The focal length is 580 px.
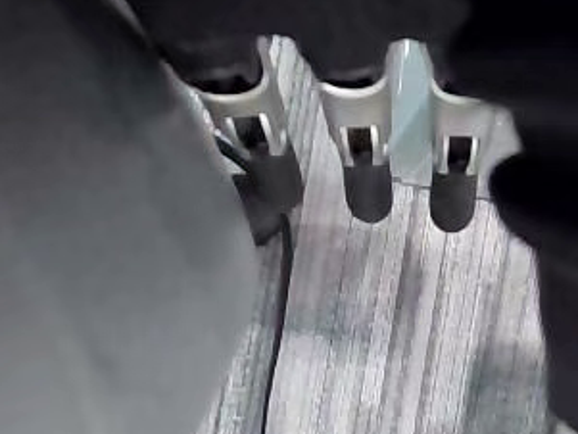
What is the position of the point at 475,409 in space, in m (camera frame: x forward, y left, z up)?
(0.526, -0.178, -0.187)

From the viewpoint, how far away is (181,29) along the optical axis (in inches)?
3.53

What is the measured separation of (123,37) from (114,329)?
0.038 metres

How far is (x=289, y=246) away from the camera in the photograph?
55.0 centimetres

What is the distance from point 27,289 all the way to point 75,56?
0.027 meters

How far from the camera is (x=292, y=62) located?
1.884 ft

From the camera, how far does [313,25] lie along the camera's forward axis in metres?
0.085

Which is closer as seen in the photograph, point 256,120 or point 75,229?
point 75,229

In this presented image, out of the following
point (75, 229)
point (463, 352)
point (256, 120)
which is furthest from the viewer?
point (463, 352)

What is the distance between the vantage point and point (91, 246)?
82 millimetres

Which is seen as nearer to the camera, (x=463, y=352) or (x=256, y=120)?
(x=256, y=120)

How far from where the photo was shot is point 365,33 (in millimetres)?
81

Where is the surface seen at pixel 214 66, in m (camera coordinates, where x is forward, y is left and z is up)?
(0.111, 0.012, 0.025)

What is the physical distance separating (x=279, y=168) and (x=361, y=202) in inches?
1.17

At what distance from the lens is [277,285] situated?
0.545 m

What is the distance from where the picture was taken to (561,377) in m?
0.073

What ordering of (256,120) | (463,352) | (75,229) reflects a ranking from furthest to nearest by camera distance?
1. (463,352)
2. (256,120)
3. (75,229)

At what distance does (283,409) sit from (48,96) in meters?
0.494

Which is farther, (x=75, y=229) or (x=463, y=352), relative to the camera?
(x=463, y=352)

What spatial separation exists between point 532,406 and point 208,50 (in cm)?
53.9

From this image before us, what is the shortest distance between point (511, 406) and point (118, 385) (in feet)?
1.737

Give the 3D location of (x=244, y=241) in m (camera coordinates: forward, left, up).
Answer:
(0.117, 0.008, -0.005)

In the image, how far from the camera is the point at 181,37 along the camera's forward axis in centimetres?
9.2
